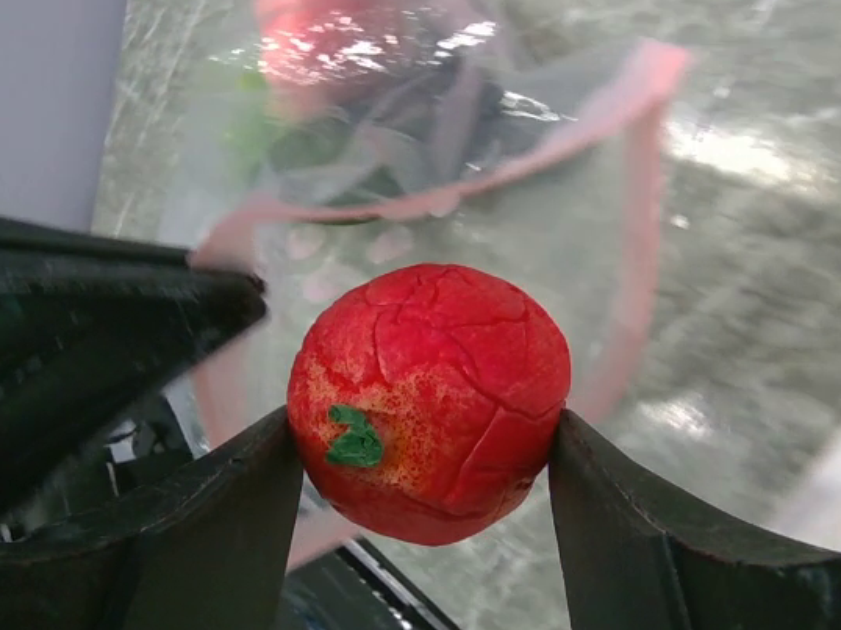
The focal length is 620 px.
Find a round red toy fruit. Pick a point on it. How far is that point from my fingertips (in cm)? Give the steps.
Where the fingertips would meet: pixel (424, 421), depth ≈ 14.9 cm
Round red toy fruit: pixel (429, 383), depth ≈ 11.7 cm
Forward = object depth - fingertip depth = 11.7 - 14.9 = -3.2 cm
Right of the fingertips ≈ 0.2 cm
Down from the fingertips ≈ -1.1 cm
Straight-line distance = sqrt(forward^2 + right^2 + down^2) = sqrt((-3.2)^2 + 0.2^2 + (-1.1)^2) = 3.4 cm
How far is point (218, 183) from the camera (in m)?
0.462
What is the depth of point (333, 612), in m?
0.412
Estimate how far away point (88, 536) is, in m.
0.073
